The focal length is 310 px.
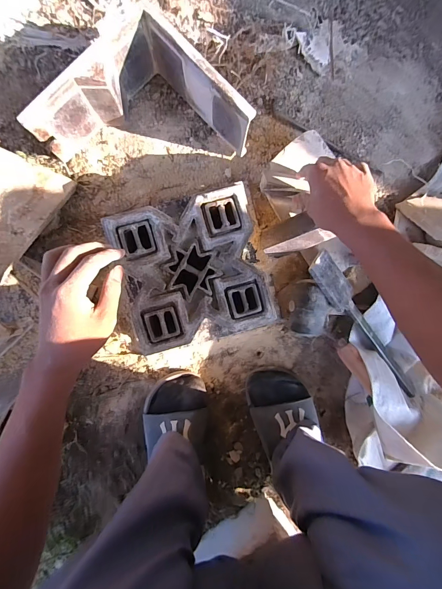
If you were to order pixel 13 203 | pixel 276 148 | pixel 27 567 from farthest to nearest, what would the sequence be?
pixel 276 148
pixel 13 203
pixel 27 567

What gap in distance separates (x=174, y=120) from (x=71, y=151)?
0.18 metres

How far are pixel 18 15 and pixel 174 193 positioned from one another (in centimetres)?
36.3

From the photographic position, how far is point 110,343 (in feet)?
1.82

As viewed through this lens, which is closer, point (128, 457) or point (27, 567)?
point (27, 567)

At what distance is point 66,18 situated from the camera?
0.50 meters

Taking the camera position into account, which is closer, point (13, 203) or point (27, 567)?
point (27, 567)

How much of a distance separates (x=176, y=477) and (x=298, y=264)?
0.38 m

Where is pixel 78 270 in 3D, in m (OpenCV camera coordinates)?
(-0.151, -0.025, 0.326)

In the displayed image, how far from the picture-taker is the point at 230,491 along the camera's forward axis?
0.56 metres

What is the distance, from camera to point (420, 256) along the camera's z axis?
335 mm

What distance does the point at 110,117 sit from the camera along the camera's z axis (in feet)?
1.61

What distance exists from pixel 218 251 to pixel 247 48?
0.35 meters

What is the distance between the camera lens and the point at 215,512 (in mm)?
560

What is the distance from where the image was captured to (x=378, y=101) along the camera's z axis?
1.802 ft

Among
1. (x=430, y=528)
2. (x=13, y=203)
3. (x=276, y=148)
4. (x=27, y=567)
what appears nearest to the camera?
(x=430, y=528)

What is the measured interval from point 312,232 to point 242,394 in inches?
12.52

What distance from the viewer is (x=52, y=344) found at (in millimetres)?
322

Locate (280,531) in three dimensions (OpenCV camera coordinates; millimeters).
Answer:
(96, 382, 493)

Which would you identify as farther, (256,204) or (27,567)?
(256,204)

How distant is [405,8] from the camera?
21.18 inches

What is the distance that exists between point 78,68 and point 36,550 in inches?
22.10

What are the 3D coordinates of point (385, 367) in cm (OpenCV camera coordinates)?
(28.3, 12.6, 52.9)
